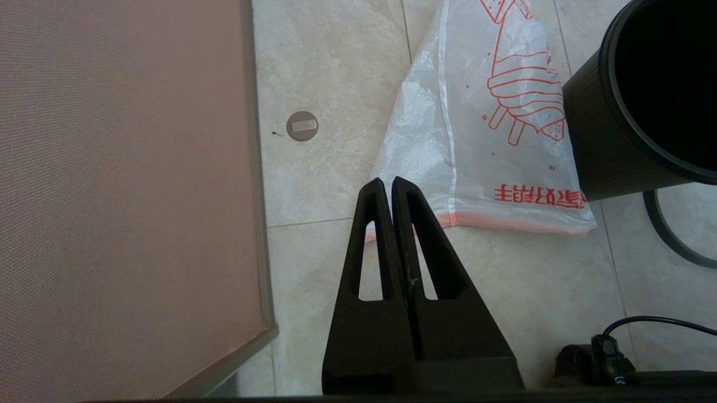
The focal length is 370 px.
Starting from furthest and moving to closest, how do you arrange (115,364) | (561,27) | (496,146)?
1. (561,27)
2. (496,146)
3. (115,364)

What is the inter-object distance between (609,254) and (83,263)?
750 millimetres

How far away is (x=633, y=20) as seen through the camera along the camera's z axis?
44.5 centimetres

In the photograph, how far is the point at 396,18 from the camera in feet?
2.466

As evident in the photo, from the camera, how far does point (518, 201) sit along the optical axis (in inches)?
22.51

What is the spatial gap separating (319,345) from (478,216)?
34.6 centimetres

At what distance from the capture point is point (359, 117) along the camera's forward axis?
2.304 ft

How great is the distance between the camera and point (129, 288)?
0.296 meters

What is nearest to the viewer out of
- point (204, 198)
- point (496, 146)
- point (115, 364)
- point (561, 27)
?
point (115, 364)

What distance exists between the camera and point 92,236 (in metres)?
0.265

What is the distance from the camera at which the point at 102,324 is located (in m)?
0.266

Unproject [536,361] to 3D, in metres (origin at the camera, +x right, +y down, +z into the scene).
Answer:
(0.306, 0.265, 0.612)

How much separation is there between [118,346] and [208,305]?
0.137m

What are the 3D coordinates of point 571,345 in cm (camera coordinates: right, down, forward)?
(34.1, 22.2, 57.1)

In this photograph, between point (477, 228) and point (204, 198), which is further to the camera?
point (477, 228)

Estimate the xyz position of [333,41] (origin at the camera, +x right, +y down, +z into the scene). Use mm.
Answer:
(-45, -330, 737)

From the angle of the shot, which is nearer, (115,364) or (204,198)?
(115,364)

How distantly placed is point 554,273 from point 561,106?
298 millimetres

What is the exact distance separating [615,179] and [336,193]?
0.423m

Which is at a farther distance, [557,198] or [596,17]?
[596,17]

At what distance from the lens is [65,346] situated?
0.772 feet

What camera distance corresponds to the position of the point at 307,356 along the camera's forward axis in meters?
0.618

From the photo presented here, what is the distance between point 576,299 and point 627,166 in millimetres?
294
